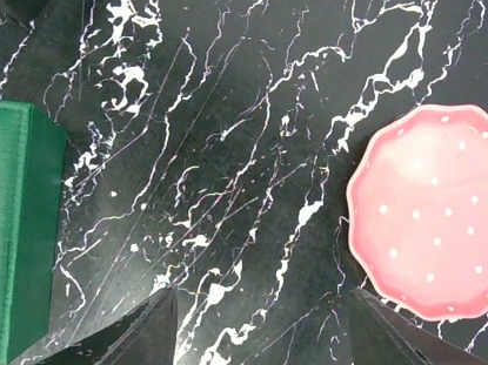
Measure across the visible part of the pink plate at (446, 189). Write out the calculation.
Physical span ≈ 19.1 cm
Edges: (446, 107), (446, 318)
Apparent span = 318 − 107 = 211 px
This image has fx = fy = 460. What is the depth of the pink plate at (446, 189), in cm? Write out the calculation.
Depth = focal length × physical span ÷ apparent span = 460 × 19.1 ÷ 211 = 41.6 cm
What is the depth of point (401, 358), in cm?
9.3
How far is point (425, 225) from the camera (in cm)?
42.6
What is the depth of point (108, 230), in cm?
38.9
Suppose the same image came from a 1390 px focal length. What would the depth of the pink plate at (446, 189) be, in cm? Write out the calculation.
Depth = focal length × physical span ÷ apparent span = 1390 × 19.1 ÷ 211 = 125.8 cm
